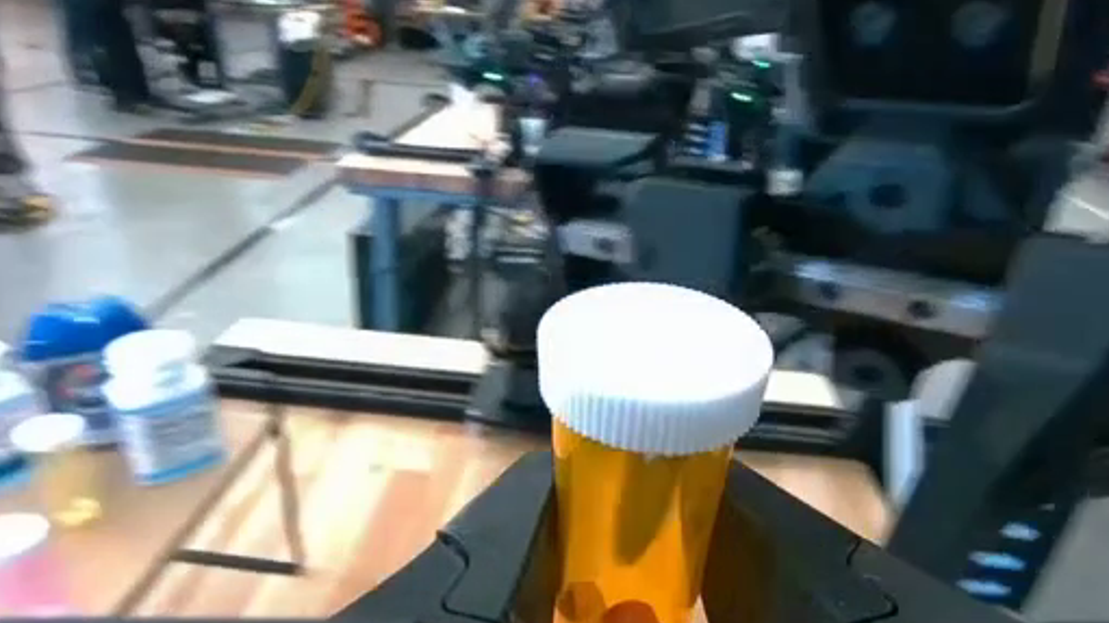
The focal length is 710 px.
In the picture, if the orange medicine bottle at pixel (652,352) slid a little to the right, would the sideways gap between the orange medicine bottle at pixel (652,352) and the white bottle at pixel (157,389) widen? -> yes
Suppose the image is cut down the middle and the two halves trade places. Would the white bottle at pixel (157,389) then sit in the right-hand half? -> yes
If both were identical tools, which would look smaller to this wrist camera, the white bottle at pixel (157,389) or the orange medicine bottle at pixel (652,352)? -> the white bottle
